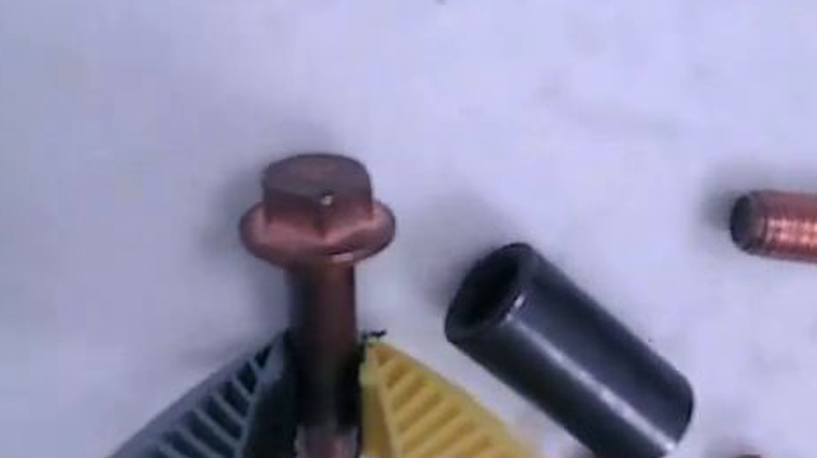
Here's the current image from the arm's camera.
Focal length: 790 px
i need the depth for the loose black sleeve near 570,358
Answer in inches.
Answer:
approximately 4.4 inches
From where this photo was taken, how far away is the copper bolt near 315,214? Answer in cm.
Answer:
approximately 10.3 centimeters
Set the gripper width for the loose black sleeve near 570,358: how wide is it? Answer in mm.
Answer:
approximately 17 millimeters
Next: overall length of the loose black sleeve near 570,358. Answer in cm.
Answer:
approximately 3.9 centimeters
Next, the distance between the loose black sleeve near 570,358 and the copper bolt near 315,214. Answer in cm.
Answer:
approximately 4.2 centimeters
